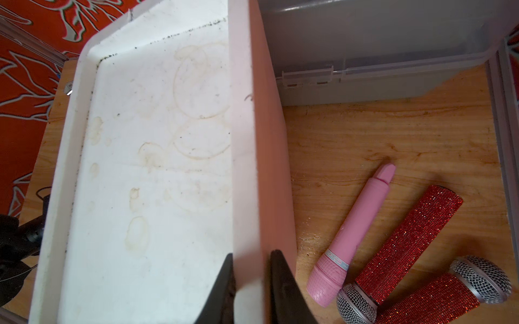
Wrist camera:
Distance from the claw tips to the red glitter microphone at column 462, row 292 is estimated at 32.2 cm.
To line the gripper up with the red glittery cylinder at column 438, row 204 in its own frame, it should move 25.9 cm to the right and 8.2 cm down.
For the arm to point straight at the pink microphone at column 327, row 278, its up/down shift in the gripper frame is 18.7 cm down.
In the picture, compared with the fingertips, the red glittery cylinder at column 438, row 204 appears higher.
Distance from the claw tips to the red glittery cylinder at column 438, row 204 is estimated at 30.7 cm.
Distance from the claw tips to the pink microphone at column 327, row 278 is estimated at 24.1 cm.
